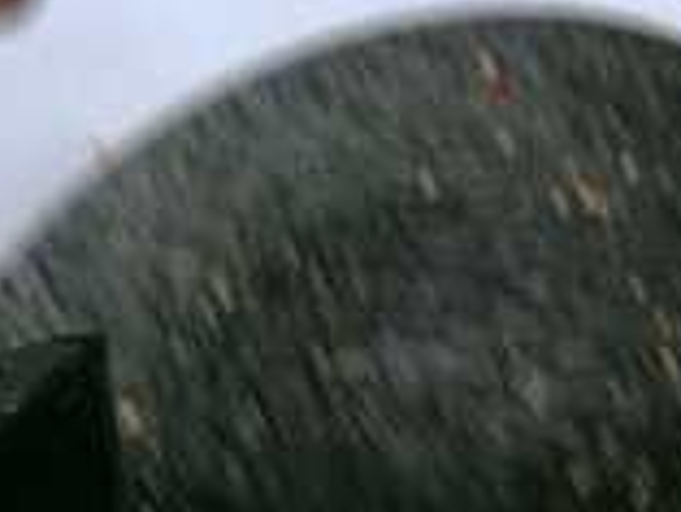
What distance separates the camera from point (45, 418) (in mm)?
83

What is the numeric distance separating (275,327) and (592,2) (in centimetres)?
14.4

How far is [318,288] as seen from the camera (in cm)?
23.3

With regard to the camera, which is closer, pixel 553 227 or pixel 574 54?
pixel 553 227

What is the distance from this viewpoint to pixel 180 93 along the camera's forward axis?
33.6 centimetres

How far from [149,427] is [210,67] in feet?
0.517

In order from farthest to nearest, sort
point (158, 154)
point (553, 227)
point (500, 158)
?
point (158, 154)
point (500, 158)
point (553, 227)

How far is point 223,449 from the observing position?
0.691 feet

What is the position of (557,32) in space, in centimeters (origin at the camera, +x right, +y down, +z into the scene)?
(5.8, -5.9, 24.5)

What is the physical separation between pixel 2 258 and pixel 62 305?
0.219ft

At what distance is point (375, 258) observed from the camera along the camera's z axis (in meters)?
0.232

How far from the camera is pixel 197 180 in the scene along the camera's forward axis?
0.268 meters

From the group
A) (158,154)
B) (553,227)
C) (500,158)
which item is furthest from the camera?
(158,154)

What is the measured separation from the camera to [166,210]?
0.264m

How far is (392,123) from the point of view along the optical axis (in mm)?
257

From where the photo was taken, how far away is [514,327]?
201mm

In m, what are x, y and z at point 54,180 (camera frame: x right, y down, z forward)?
(-0.092, -0.025, 0.328)

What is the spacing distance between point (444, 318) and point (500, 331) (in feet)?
0.048

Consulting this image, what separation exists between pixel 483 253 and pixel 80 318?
0.340ft

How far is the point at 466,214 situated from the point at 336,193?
0.039 metres

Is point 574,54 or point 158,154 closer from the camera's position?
point 574,54

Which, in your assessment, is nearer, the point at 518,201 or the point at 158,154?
the point at 518,201

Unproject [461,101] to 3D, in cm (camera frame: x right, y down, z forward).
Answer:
(3.3, -4.1, 25.0)
